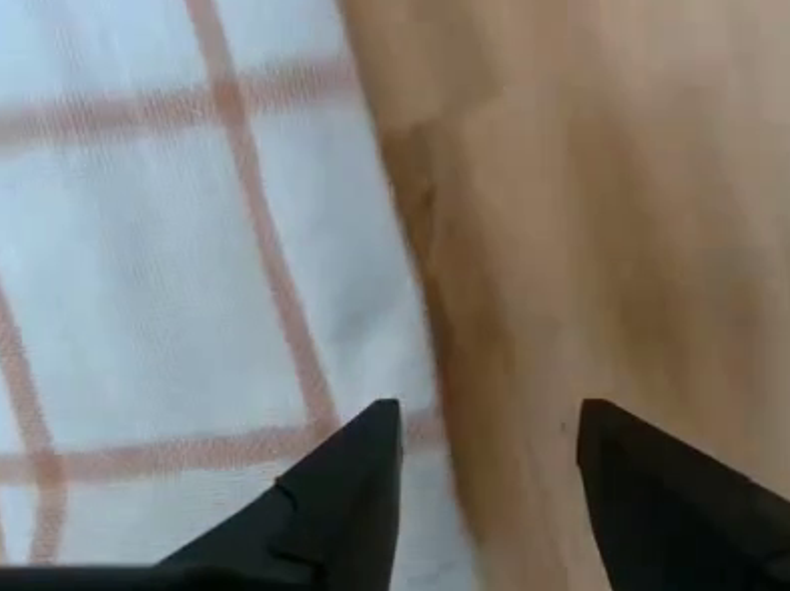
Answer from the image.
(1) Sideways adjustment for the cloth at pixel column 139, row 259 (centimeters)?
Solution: 7.8 cm to the left
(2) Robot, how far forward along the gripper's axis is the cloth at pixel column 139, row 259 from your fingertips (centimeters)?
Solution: Approximately 4.7 cm
